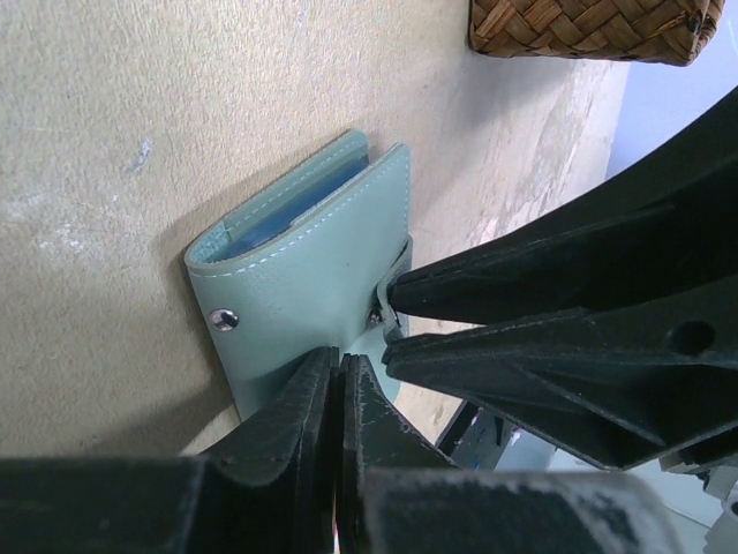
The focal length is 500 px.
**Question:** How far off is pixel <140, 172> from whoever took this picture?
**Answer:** Depth: 9.8 centimetres.

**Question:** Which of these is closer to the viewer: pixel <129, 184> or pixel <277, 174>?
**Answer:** Pixel <129, 184>, I think.

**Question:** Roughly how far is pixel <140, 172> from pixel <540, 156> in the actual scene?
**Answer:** Approximately 30.2 centimetres.

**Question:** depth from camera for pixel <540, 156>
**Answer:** Pixel <540, 156> sits about 34.4 centimetres away.

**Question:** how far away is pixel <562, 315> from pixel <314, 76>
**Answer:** Estimated: 9.1 centimetres.

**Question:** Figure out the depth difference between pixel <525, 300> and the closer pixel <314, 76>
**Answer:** About 3.6 centimetres.

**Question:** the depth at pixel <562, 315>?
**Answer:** I'd say 13.1 centimetres.

